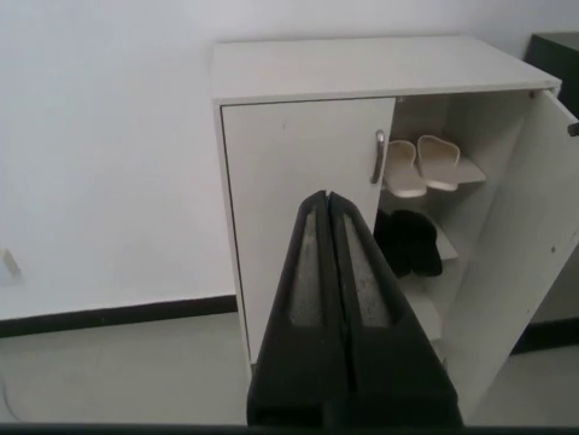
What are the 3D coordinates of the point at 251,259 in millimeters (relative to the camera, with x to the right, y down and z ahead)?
(-68, 75, 710)

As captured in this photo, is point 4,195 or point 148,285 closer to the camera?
point 4,195

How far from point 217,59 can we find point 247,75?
4.22 inches

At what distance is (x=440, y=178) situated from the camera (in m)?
0.752

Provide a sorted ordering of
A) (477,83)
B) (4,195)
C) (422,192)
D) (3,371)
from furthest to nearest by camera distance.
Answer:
(3,371)
(4,195)
(422,192)
(477,83)

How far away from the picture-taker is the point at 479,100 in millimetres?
798

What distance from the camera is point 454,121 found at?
0.908 metres

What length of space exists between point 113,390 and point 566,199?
112.1cm

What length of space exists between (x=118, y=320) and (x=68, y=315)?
137mm

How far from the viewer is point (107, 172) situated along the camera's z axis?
2.942ft

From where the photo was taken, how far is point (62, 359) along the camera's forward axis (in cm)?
110.8

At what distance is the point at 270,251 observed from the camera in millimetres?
712

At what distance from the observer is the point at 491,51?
0.730 metres

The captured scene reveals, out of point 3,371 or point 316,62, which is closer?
point 316,62

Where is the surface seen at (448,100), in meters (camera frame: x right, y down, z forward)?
(0.367, -0.269, 0.906)

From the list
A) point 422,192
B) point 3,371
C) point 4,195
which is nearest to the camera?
point 422,192

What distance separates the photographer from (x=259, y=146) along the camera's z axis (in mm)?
577

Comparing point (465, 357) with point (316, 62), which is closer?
point (316, 62)

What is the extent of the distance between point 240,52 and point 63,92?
1.213ft

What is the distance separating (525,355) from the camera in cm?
116.0

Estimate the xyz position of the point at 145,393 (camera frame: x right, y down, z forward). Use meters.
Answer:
(-0.385, 0.469, 1.046)

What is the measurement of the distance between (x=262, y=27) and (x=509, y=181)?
553 millimetres

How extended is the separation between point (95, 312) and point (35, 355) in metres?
0.198
